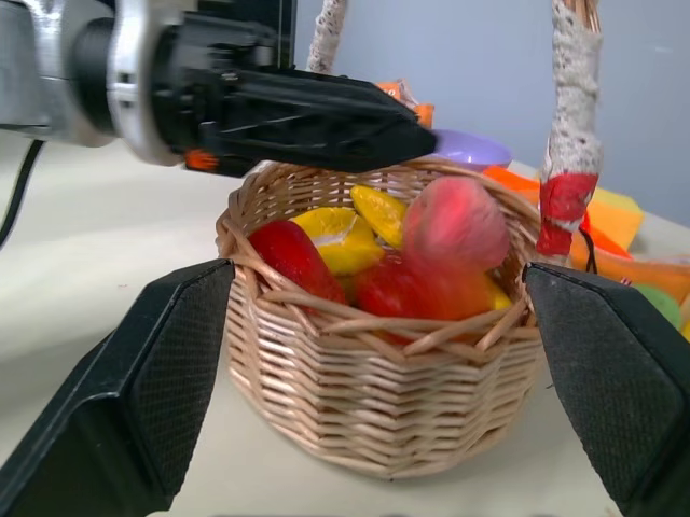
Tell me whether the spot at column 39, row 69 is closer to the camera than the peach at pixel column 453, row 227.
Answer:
yes
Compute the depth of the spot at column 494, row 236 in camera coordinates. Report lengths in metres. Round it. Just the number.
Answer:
0.24
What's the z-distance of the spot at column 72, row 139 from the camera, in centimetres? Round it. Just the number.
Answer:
17
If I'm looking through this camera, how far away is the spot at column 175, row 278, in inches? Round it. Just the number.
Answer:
3
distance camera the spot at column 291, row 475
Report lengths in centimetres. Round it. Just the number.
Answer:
21
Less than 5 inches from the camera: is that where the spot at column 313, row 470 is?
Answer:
no
